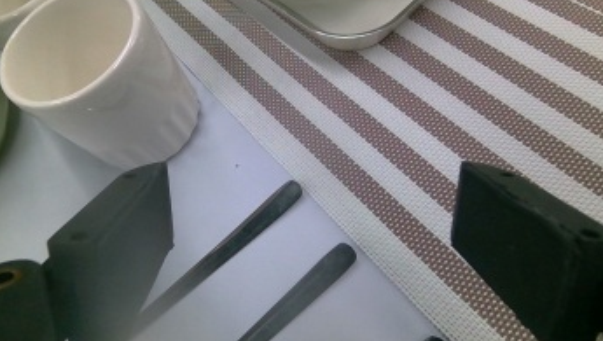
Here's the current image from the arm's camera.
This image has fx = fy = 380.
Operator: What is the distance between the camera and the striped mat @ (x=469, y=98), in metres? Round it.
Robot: roughly 0.18 m
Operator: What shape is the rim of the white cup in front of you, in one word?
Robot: Round
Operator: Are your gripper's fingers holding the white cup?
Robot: No, they aren't holding it.
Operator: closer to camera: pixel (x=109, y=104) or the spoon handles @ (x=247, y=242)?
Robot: pixel (x=109, y=104)
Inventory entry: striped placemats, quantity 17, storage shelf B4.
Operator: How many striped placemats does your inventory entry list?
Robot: The entry lists 17 striped placemats.
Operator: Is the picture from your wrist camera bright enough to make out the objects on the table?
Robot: Yes, the scene is lit well enough to make out the objects clearly.
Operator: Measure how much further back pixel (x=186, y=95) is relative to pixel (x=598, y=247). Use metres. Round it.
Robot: roughly 0.11 m
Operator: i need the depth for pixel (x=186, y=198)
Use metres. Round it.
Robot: roughly 0.18 m
